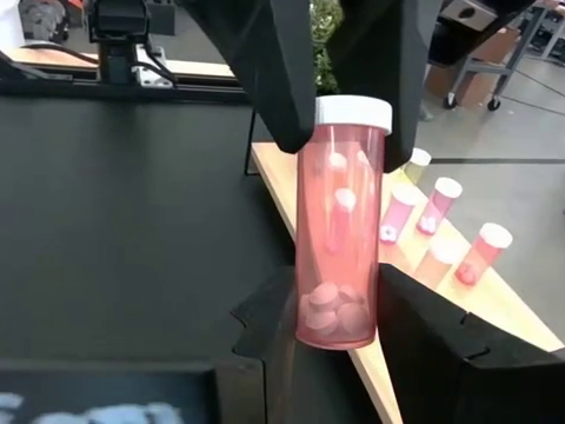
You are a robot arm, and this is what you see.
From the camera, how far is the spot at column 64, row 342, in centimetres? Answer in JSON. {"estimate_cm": 29.8}
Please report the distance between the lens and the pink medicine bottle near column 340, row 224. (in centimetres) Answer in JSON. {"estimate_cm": 9.7}
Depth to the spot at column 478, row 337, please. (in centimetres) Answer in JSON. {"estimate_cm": 6.2}
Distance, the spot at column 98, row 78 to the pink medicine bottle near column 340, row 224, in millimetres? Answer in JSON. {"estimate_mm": 639}
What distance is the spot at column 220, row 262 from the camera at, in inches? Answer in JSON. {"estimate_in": 15.3}
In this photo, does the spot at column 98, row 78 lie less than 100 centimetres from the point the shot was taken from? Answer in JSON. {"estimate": true}
